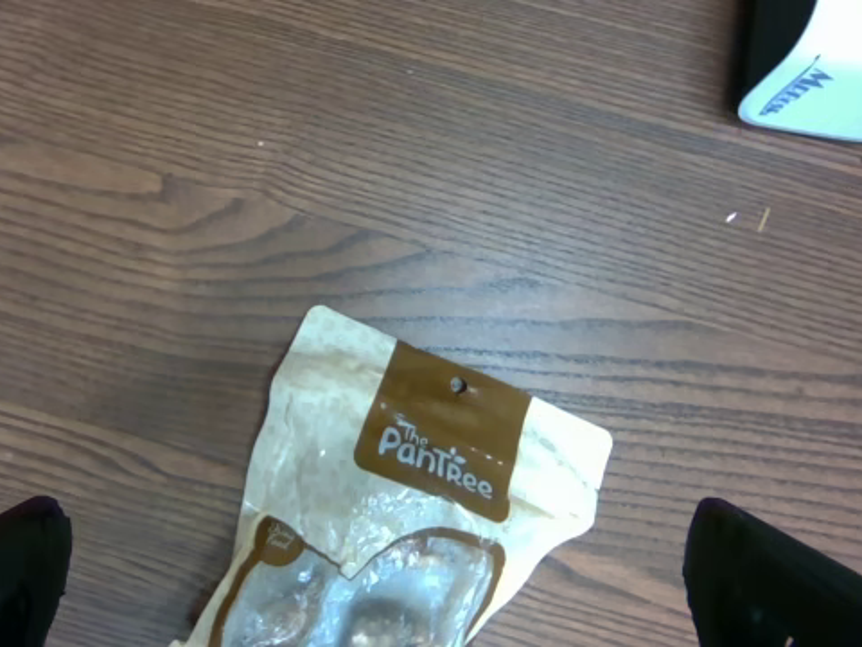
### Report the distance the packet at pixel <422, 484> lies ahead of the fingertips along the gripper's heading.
5.4 inches

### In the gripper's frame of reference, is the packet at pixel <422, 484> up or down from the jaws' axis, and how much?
down 4.3 inches

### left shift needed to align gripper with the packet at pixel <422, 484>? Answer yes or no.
no

